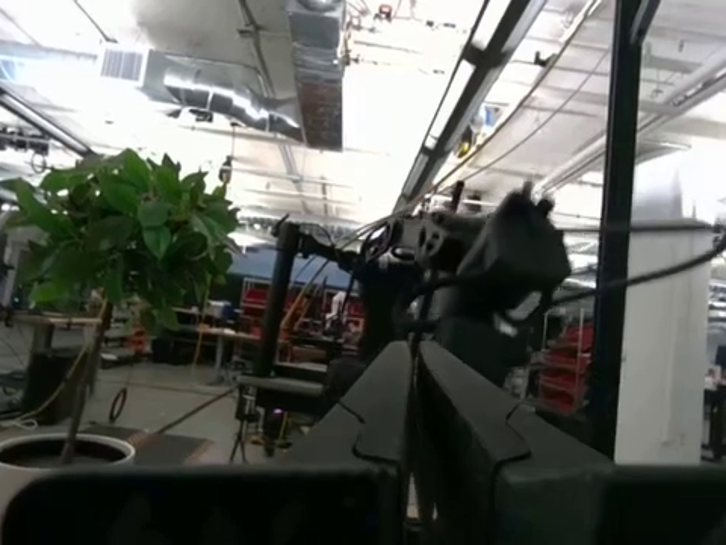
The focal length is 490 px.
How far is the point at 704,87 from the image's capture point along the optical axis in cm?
263.3

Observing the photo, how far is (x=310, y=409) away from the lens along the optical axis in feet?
3.50

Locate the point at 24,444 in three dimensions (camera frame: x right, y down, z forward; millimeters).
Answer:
(-342, 174, 494)

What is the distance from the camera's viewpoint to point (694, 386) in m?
3.44

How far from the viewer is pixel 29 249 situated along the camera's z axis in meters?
0.44

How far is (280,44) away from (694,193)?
3.12 m

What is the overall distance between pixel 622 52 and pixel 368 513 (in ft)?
2.90

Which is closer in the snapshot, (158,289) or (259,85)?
(158,289)

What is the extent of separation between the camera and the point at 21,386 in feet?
12.83

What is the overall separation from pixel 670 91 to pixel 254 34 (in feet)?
8.22

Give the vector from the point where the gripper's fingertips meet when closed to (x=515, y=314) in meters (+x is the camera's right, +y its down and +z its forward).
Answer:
(0.099, 0.010, 0.247)

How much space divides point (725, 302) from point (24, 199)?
5.90 meters

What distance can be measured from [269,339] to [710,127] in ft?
11.50

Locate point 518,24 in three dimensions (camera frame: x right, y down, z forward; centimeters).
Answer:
(60.7, -96.7, 190.2)

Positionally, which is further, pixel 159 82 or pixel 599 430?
pixel 159 82

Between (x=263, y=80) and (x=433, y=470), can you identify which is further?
(x=263, y=80)

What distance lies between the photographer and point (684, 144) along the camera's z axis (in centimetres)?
348.2

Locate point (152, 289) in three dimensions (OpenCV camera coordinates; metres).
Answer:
(-0.200, 0.017, 0.465)

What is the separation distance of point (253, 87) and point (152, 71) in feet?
2.24

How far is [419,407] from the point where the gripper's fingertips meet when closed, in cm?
1.8

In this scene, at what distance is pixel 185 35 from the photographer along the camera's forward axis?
320.4 cm

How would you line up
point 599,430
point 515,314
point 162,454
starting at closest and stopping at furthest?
point 515,314 < point 599,430 < point 162,454

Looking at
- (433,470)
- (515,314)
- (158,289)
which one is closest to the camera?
(433,470)

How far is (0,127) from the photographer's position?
14.559 ft

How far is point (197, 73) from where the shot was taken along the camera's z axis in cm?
344.7

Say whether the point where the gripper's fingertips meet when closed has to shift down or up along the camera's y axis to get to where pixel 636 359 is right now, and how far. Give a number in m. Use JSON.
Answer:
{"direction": "down", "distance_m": 0.624}

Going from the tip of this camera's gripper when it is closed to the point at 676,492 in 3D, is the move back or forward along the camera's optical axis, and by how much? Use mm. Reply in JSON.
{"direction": "back", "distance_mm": 75}
